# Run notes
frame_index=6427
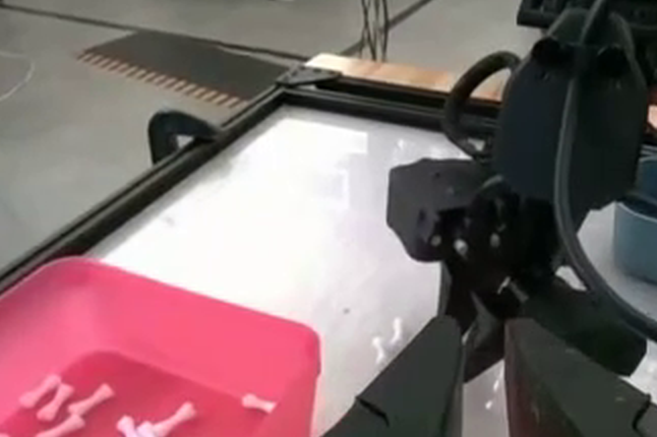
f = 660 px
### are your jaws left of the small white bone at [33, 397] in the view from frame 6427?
no

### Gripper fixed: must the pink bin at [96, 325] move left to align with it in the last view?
no

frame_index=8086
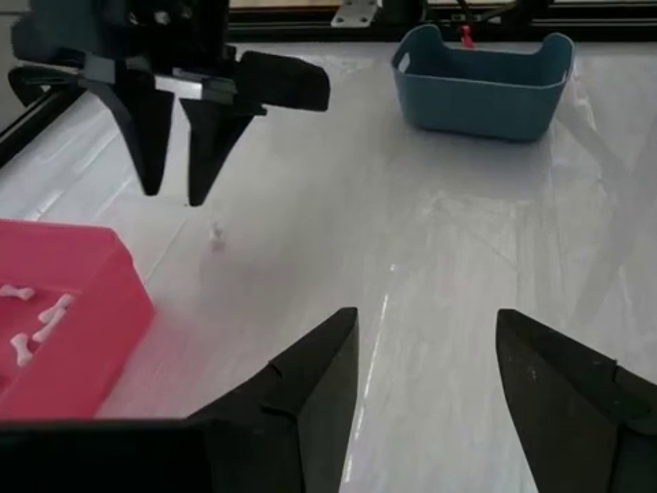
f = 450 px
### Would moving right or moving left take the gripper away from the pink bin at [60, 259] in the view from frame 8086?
right

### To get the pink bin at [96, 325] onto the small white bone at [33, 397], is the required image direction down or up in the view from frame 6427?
down

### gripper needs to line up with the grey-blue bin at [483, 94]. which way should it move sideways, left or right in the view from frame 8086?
right

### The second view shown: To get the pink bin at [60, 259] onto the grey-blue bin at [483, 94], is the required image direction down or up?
up

